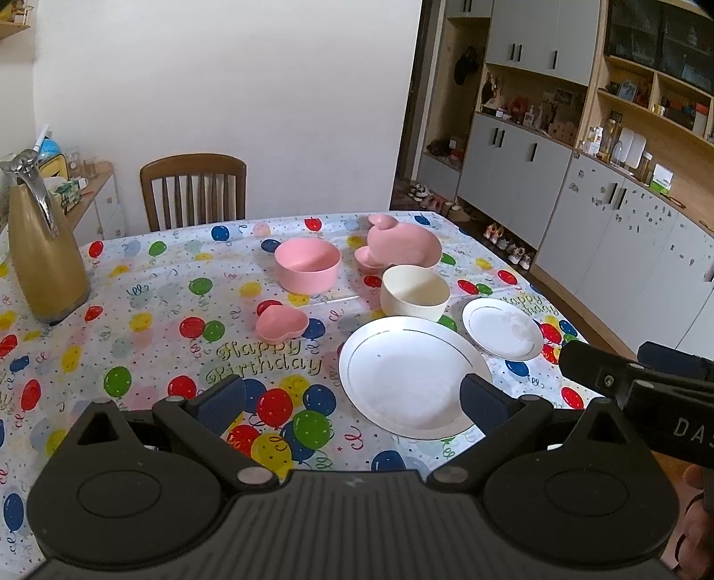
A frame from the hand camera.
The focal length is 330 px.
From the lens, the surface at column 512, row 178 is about 223.6 centimetres away.
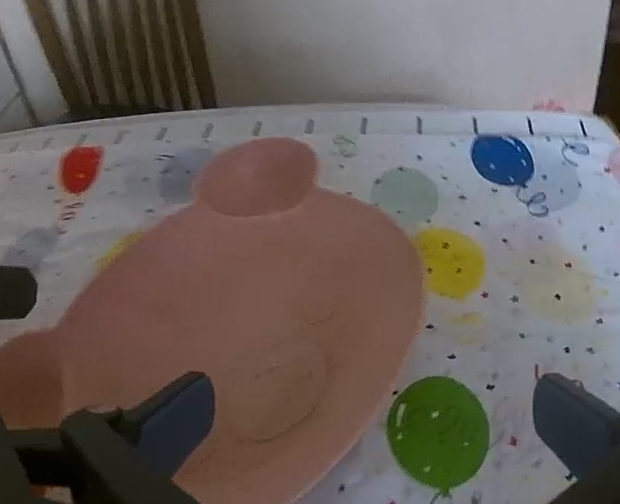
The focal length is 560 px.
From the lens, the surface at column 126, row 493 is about 6.8 centimetres away.
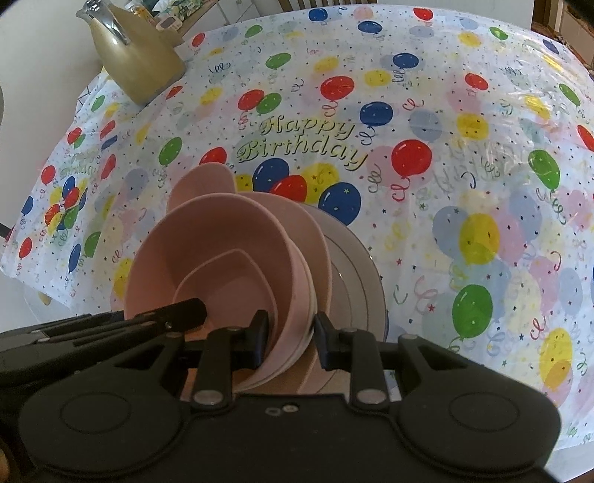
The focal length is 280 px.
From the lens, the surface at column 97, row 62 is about 61.3 centimetres away.
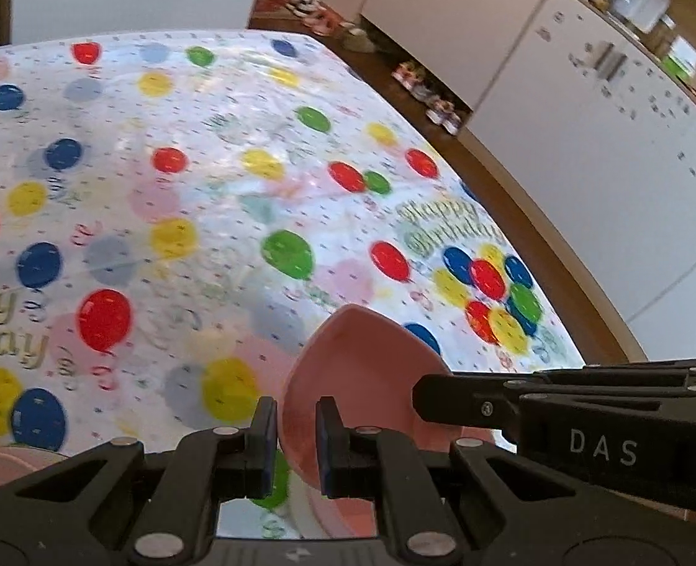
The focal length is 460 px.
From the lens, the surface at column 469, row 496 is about 8.0 centimetres away.
